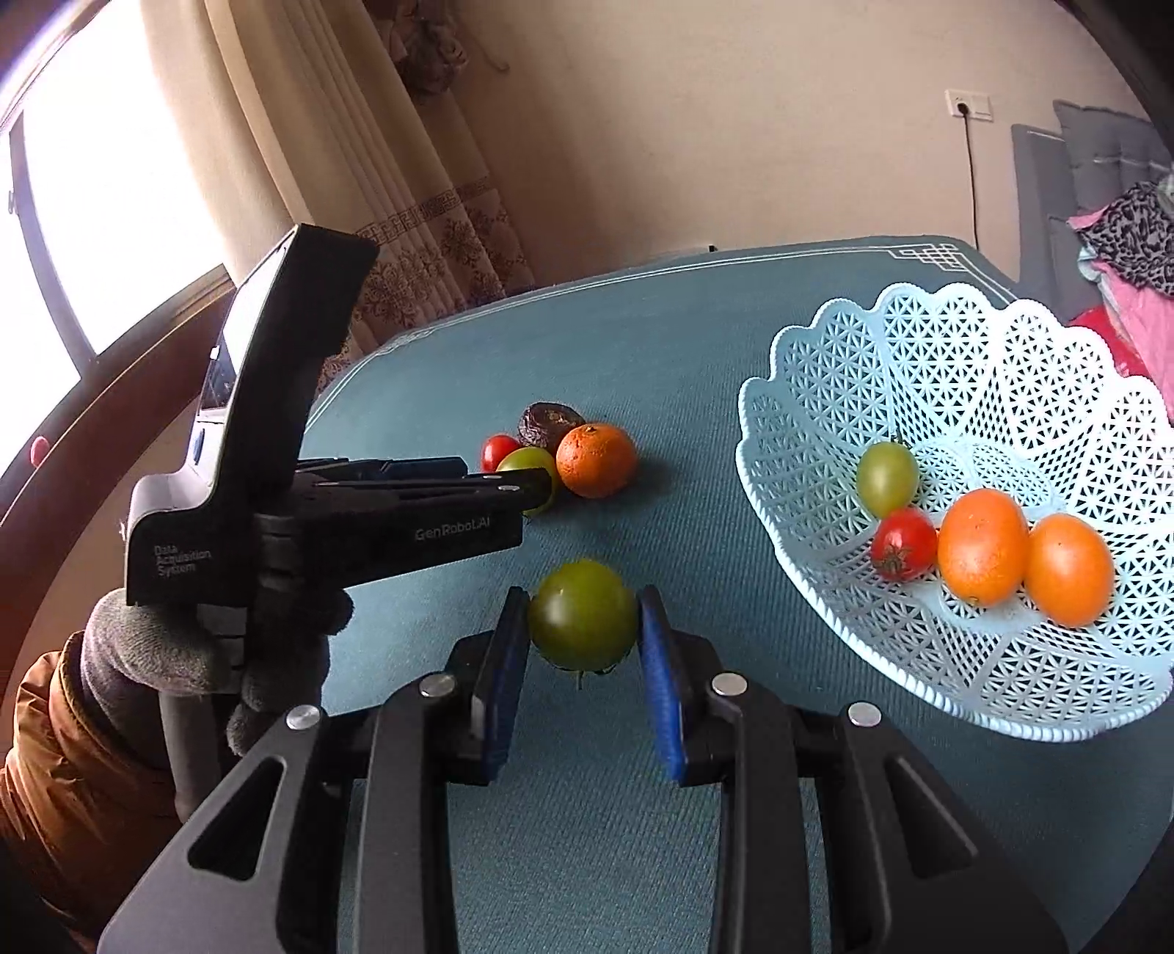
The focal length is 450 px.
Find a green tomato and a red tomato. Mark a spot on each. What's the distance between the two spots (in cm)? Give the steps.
Green tomato: pixel (585, 617), depth ≈ 10.5 cm
Red tomato: pixel (902, 551), depth ≈ 12.4 cm
Offset across the image ≈ 10.8 cm
Depth offset = 12.4 - 10.5 = 1.9 cm
Distance = sqrt(offset across the image^2 + depth offset^2) = sqrt(10.8^2 + 1.9^2) = 11.0 cm
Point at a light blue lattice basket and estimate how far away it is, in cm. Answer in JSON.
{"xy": [955, 398], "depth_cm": 16.9}
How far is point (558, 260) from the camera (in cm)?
137.1
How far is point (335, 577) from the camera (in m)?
0.10
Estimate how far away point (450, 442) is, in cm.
32.1
